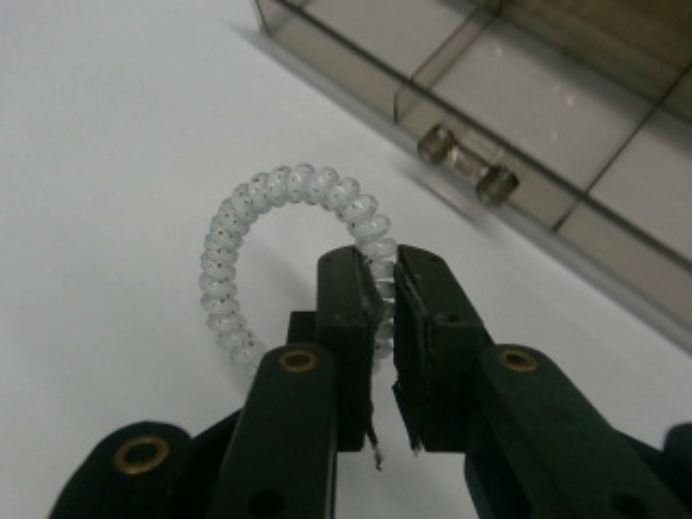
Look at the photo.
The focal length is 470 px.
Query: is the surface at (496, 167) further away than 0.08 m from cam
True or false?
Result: True.
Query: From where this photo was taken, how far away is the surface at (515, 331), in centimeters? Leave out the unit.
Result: 15.8
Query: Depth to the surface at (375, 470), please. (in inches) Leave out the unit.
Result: 5.8
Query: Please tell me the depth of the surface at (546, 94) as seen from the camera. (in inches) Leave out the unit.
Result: 7.3
